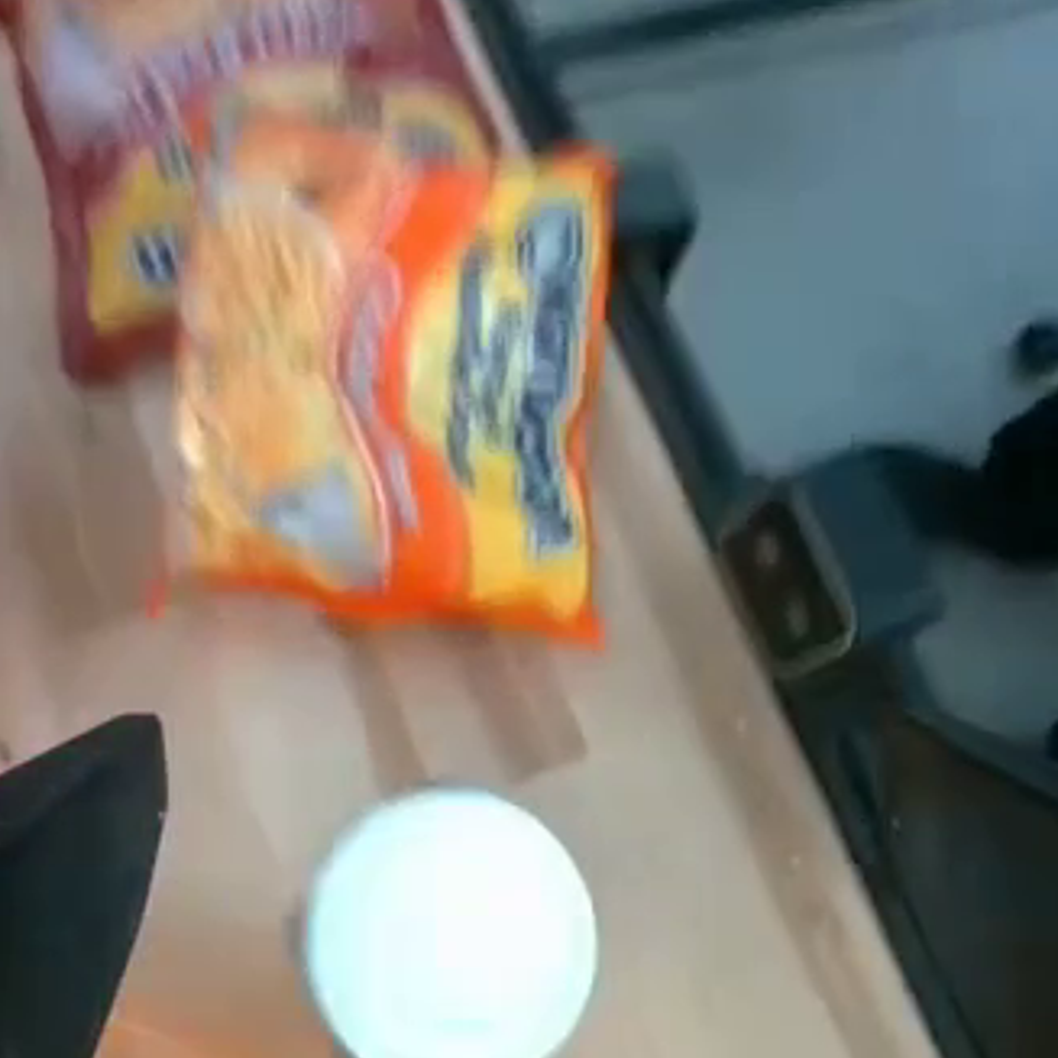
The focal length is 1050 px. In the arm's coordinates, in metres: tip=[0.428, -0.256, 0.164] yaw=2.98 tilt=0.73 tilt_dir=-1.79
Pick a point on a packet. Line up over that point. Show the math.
Packet: at (396, 279)
Going straight down, the gripper lands at: (486, 844)
Gap right in the picture ≈ -0.016 m
Gap up in the picture ≈ 0.149 m
Picture right, in the arm's axes = (cos(yaw), sin(yaw)) = (cos(2.98), sin(2.98)) = (-0.987, 0.161)
Picture up, in the arm's axes = (-sin(yaw), cos(yaw)) = (-0.161, -0.987)
Move = gap right × picture right + gap up × picture up = -0.016 × (-0.987, 0.161) + 0.149 × (-0.161, -0.987) = (-0.008, -0.150) m
New position = tip + move = (0.428, -0.256) + (-0.008, -0.150) = (0.420, -0.406) m
Distance to move = √((-0.008)² + (-0.150)²) = 0.150 m
Lined up already (within 0.02 m)? 0.150 ≥ 0.02, so no
